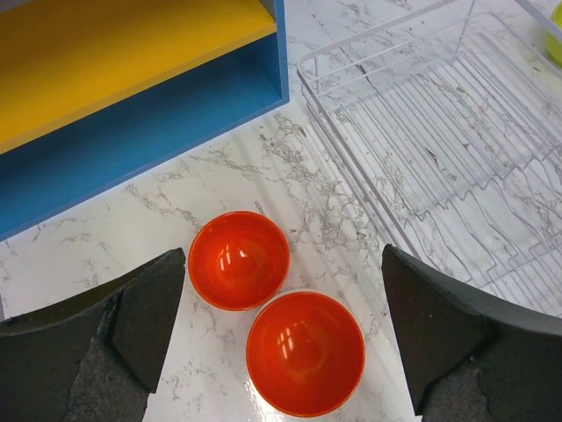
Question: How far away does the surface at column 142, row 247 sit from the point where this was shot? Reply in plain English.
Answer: I'd say 446 mm.

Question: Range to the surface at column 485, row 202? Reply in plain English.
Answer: The surface at column 485, row 202 sits about 448 mm away.

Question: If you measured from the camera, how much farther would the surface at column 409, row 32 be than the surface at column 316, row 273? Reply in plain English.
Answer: The surface at column 409, row 32 is 147 mm farther back.

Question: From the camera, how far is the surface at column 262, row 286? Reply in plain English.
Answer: 391 mm or so.

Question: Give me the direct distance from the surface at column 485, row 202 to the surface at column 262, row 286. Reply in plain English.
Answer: Best guess: 308 mm.

